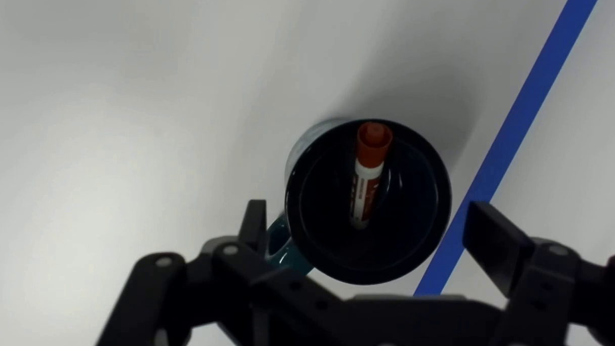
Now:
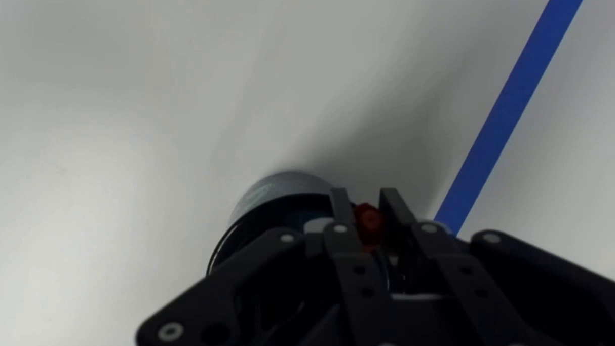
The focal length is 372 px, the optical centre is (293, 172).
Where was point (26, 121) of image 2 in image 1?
[128, 88]
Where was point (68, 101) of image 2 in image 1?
[163, 69]
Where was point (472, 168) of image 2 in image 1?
[513, 123]
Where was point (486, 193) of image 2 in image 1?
[525, 146]
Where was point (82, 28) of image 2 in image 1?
[176, 4]
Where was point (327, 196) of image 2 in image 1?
moved
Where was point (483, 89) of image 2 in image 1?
[523, 51]
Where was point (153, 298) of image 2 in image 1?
hidden
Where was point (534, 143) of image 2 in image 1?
[569, 100]
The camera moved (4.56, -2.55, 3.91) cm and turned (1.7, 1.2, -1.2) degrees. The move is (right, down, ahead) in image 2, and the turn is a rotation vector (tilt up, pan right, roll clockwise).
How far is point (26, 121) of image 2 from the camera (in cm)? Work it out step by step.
Same point in image 1: (128, 88)
Lens distortion: small
Corrected for the turn = (128, 88) rotated by (-1.7, -1.2, 1.2) degrees = (121, 95)
Disparity in x = 121 − 26 = 95 px
Pixels from centre = 121 − 293 = -172 px
Depth = (focal length × move right − pixels from centre × move ahead) / disparity = (372 × 4.56 − (-172) × 3.91) / 95 = (1696.32 − (-672.52)) / 95 = 2368.84 / 95 = 24.9 cm
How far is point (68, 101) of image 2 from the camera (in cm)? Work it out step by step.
Same point in image 1: (163, 69)
Lens distortion: small
Corrected for the turn = (163, 69) rotated by (-1.7, -1.2, 1.2) degrees = (157, 77)
Disparity in x = 157 − 68 = 89 px
Pixels from centre = 157 − 293 = -136 px
Depth = (focal length × move right − pixels from centre × move ahead) / disparity = (372 × 4.56 − (-136) × 3.91) / 89 = (1696.32 − (-531.76)) / 89 = 2228.08 / 89 = 25.0 cm
